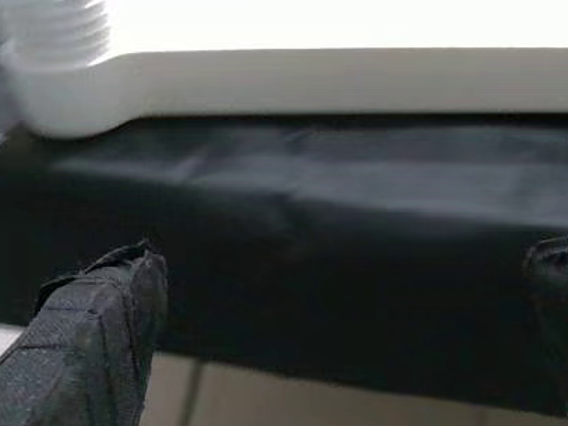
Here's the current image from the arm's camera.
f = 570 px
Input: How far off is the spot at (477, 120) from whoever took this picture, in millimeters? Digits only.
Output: 240
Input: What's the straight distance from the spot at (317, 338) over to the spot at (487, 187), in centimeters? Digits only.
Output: 8.8
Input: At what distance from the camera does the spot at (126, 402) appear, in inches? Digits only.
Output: 3.4
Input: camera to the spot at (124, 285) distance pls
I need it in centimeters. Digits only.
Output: 8.7
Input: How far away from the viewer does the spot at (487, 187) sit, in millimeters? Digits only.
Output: 203
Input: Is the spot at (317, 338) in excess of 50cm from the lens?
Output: No.
